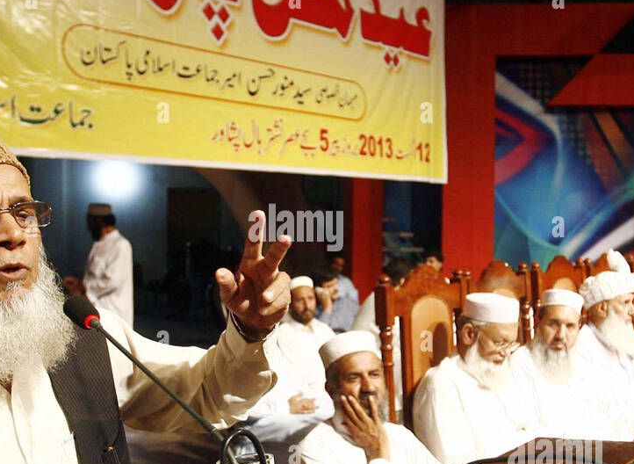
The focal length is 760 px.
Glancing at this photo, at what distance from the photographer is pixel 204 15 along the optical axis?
4.85m

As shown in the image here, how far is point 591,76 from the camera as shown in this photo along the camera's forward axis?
9048 mm

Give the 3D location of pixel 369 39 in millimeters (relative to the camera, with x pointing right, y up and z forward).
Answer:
(423, 1567, 6335)

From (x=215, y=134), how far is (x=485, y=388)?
2448 mm

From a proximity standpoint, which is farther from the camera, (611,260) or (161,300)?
(161,300)

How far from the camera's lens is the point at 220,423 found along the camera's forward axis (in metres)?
1.68

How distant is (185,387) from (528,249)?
8.37m

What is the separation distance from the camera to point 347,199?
333 inches

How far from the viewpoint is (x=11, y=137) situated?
3750 mm

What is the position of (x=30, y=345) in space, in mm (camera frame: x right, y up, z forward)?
(-522, -207, 1370)

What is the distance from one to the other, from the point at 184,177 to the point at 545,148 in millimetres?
5196

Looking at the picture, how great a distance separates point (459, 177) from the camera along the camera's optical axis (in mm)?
8602

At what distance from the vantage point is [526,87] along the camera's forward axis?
30.6 ft

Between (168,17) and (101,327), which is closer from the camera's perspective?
(101,327)

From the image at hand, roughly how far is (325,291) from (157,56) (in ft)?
8.23

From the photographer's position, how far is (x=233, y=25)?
507cm

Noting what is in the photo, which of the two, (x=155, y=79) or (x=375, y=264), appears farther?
(x=375, y=264)

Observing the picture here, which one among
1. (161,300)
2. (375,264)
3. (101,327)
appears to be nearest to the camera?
(101,327)

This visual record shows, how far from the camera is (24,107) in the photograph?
12.4 feet

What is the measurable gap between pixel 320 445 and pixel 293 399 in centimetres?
181

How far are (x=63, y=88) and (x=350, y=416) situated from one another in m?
2.38

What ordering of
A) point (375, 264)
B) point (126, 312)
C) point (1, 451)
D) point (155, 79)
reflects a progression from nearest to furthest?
point (1, 451) → point (155, 79) → point (126, 312) → point (375, 264)

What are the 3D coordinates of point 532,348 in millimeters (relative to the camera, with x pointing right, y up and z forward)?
(1039, -563, 3697)
